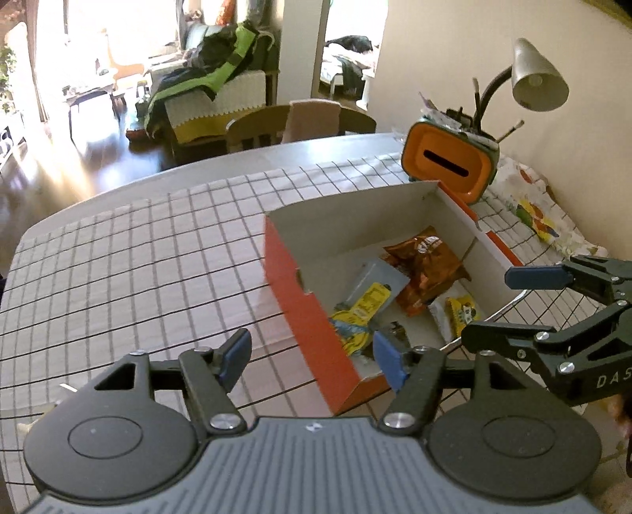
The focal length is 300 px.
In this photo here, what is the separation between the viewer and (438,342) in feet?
1.168

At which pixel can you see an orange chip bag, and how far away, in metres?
[427, 269], 0.347 metres

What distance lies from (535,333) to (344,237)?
318 mm

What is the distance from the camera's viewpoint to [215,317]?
354mm

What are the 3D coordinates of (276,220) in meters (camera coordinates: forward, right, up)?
(0.339, -0.042, 0.050)

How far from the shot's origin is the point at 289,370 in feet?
1.050

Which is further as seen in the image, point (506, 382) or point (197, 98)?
point (197, 98)

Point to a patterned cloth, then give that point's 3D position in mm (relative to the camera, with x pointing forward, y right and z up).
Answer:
[537,214], at (576, 564, 123)

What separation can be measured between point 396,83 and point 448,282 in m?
1.055

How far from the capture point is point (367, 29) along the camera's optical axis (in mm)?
2746

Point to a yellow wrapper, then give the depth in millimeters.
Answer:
(356, 316), 338 millimeters

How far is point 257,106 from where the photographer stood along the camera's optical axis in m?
1.813

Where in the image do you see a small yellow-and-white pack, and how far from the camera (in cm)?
(458,312), 33.3 cm

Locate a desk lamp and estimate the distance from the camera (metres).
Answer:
(533,79), 0.404 metres

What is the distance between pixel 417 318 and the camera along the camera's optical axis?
375 millimetres

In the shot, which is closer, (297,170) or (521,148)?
(297,170)

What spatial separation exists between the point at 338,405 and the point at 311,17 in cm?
230.2

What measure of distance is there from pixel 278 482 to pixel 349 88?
371.3cm

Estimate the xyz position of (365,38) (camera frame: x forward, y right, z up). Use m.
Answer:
(2.826, 0.645, 2.770)

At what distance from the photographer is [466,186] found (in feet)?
1.707

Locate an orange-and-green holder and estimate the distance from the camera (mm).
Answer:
(450, 162), 515 mm

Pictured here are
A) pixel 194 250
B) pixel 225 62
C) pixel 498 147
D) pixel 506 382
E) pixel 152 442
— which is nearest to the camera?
pixel 152 442

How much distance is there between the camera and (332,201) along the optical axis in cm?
36.1
